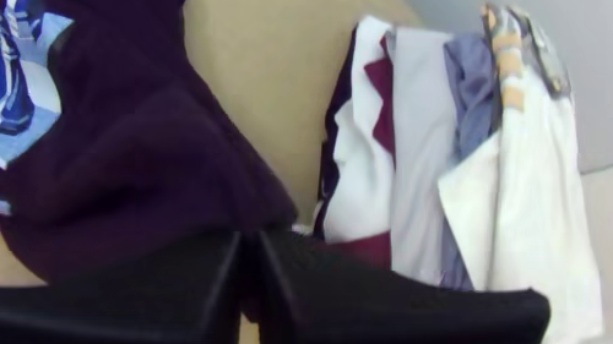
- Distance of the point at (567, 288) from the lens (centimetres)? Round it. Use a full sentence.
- The camera is separated from the point at (567, 288) by 25 centimetres.
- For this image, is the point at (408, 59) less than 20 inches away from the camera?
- yes
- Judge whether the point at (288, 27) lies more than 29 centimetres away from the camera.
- yes
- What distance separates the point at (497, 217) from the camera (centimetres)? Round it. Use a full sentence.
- The range from the camera to the point at (497, 217) is 26 centimetres.
